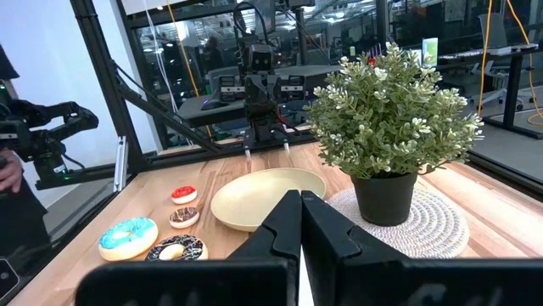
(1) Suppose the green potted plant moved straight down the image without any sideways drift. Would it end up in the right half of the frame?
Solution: Yes
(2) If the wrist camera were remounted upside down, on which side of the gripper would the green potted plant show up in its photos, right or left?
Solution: Left
